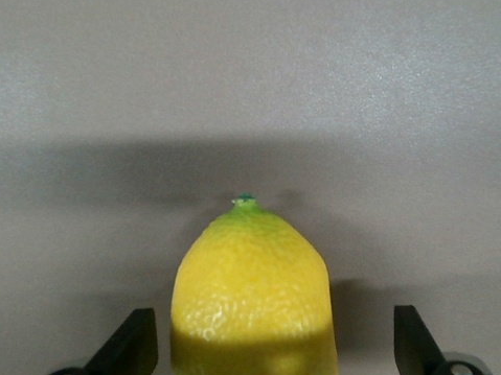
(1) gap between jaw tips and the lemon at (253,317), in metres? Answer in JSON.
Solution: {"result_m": 0.042}
